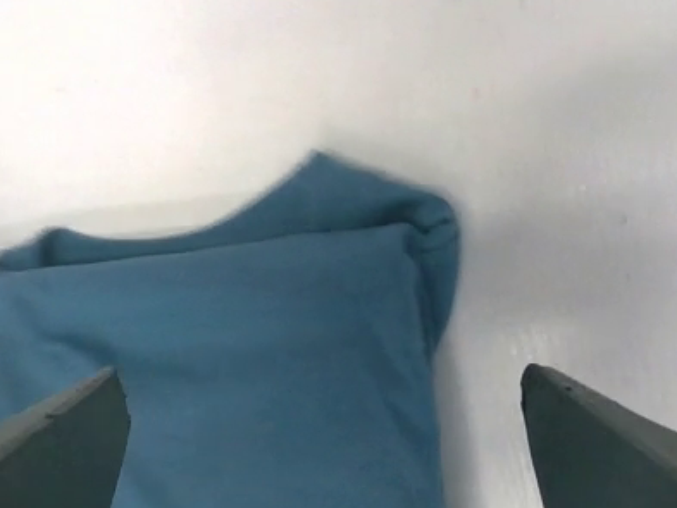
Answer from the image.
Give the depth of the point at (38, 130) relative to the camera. 34.1 centimetres
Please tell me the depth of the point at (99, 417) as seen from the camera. 12.8 centimetres
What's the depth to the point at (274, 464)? 26.3 centimetres
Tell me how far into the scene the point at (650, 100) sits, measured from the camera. 22.7 centimetres
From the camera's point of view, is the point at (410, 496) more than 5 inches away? yes
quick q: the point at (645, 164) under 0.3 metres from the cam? yes
